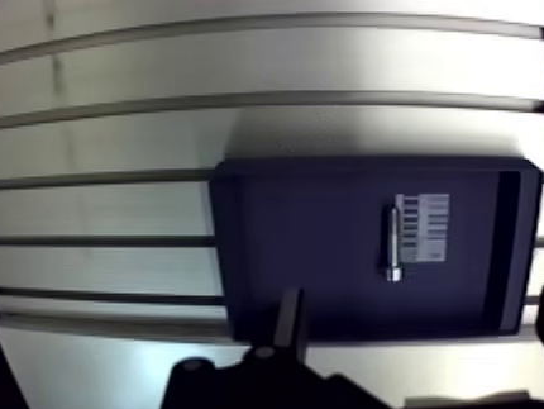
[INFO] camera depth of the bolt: 32.2 cm
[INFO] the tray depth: 33.3 cm
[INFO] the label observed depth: 32.8 cm
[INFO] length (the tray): 20.9 cm
